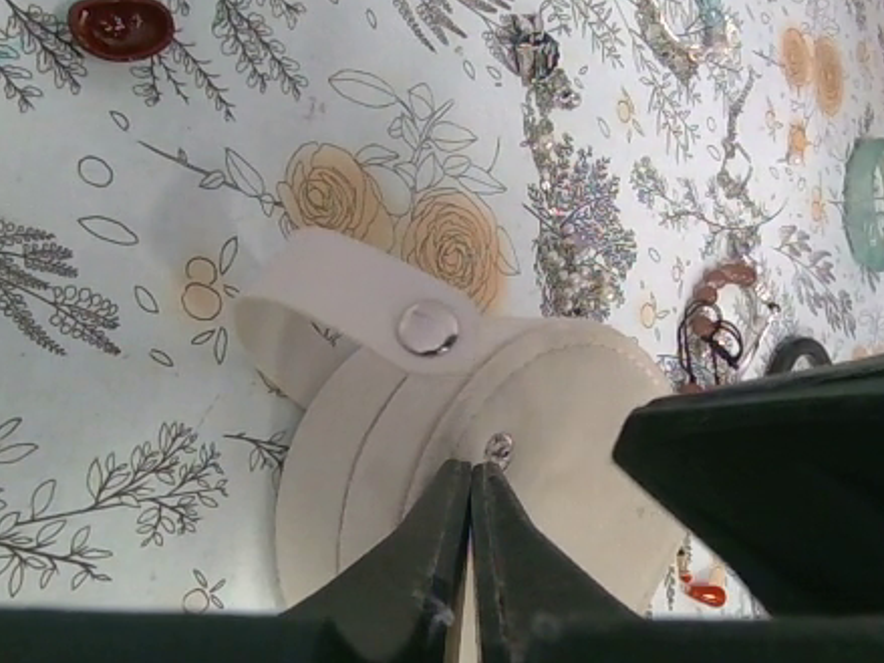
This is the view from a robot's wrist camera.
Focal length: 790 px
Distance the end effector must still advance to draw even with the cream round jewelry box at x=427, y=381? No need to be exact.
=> about 0.02 metres
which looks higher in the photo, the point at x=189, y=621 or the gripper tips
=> the gripper tips
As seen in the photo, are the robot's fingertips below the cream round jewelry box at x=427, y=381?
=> yes
